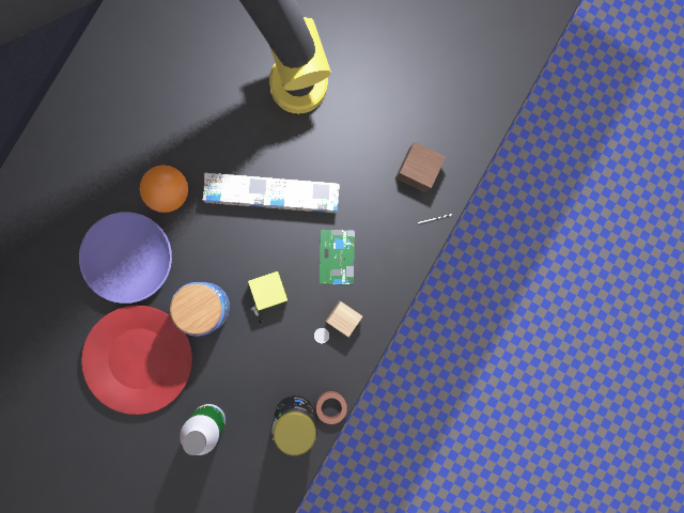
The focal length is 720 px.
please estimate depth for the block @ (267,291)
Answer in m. From the lens, the block @ (267,291) is about 1.090 meters away.
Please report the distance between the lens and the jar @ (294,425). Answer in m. The jar @ (294,425) has a depth from the camera of 0.986 meters.
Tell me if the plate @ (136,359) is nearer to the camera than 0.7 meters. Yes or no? No
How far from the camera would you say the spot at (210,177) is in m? The photo places the spot at (210,177) at a depth of 1.100 meters.
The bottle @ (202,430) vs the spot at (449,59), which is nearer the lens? Of the spot at (449,59) and the bottle @ (202,430), the one nearer the lens is the bottle @ (202,430).
